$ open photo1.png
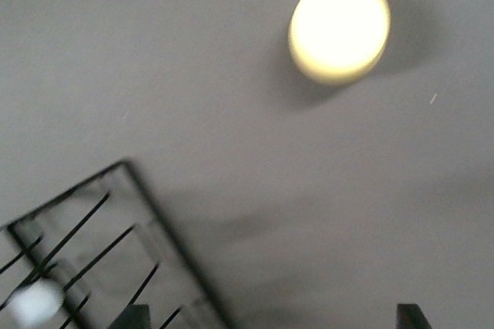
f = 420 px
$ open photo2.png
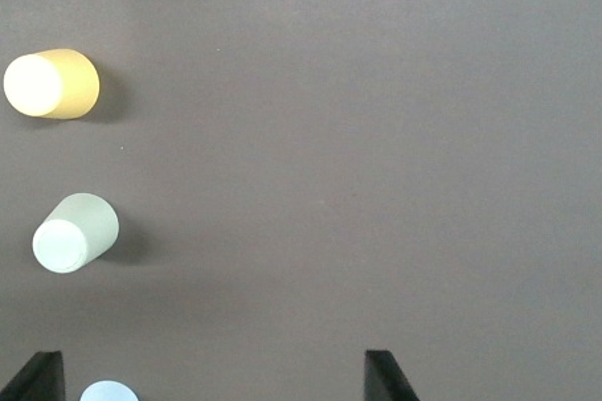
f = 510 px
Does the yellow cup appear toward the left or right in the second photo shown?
Left
